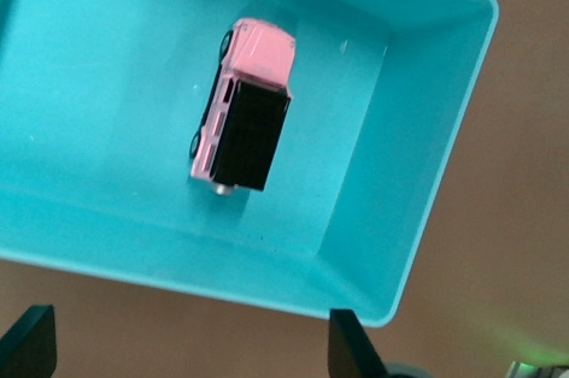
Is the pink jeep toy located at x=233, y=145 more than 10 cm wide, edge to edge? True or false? False.
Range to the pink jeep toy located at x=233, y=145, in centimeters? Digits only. 33.2
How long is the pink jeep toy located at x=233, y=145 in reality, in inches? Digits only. 5.2
